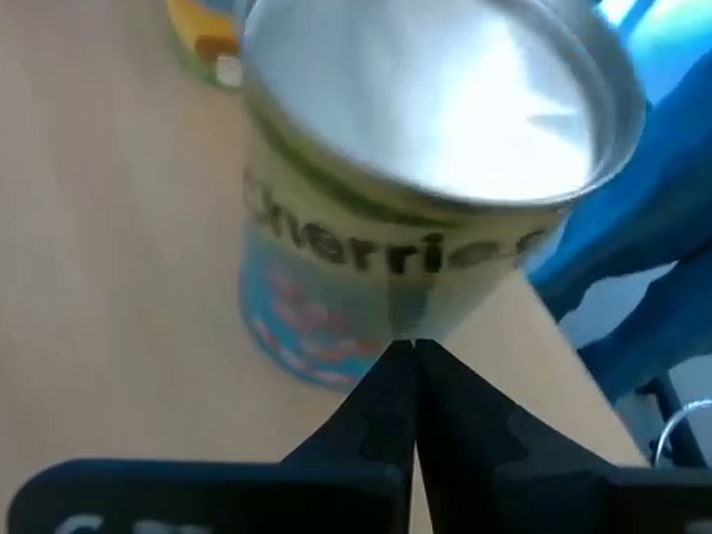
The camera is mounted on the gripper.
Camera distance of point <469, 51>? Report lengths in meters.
0.097 m
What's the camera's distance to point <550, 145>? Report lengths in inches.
3.6 in
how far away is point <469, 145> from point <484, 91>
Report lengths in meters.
0.013 m
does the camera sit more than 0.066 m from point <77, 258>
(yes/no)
yes
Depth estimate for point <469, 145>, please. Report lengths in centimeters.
8.7 cm
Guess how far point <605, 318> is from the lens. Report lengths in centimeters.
125.2 cm
